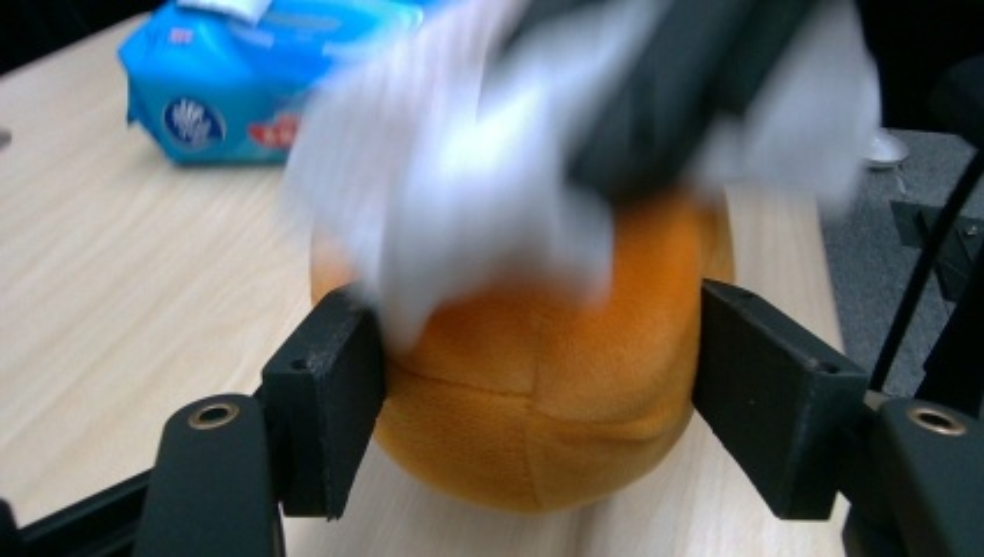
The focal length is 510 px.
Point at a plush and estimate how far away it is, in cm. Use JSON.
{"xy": [537, 409], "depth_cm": 8.0}
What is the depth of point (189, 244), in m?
0.255
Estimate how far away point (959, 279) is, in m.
1.059
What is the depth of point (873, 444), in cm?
6.5
